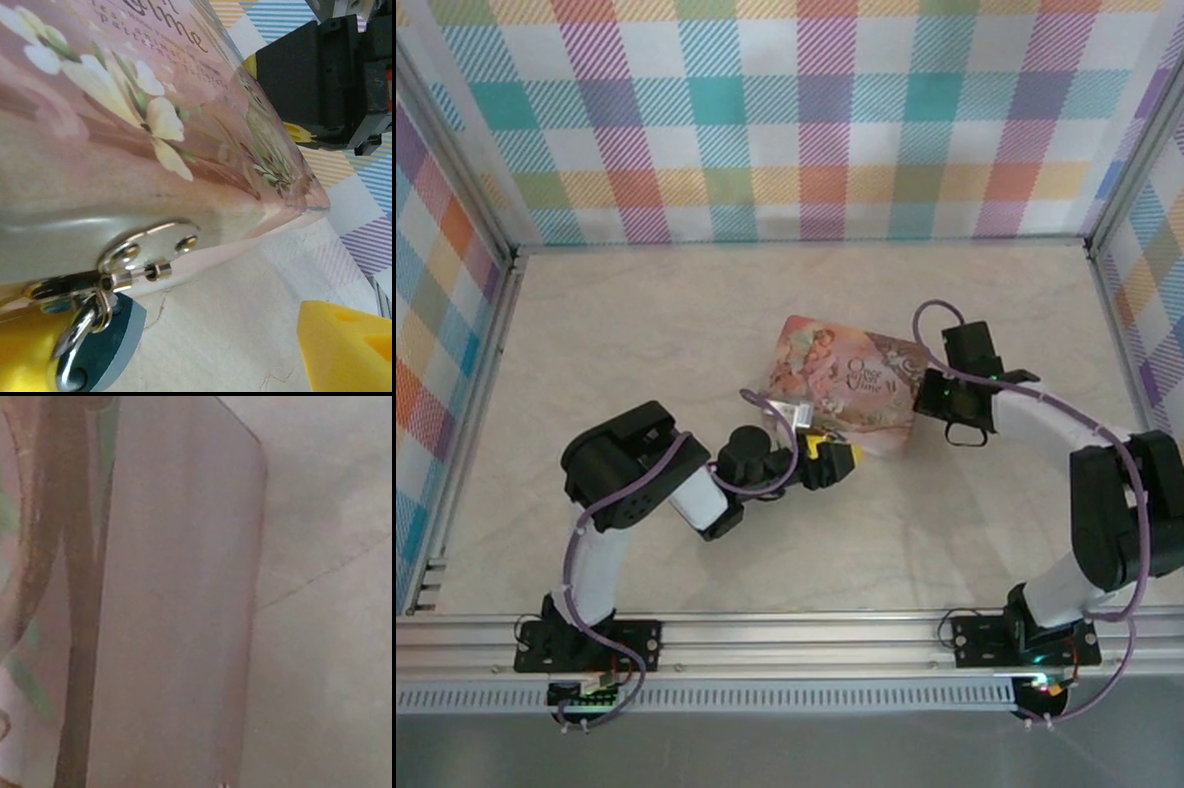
sensor-to-point at <57, 588> distance: 0.074 metres
farther from camera (the point at <285, 713> vs the point at <155, 743>): the point at <285, 713>
measured depth of the point at <145, 516>: 0.092 metres
direct distance the point at <145, 516>–the point at <155, 743>: 0.032 metres
the point at <162, 755> depth: 0.101 metres
the point at <329, 503> depth value: 0.143 metres
3D dist the point at <285, 713> to the point at <57, 588>: 0.081 metres
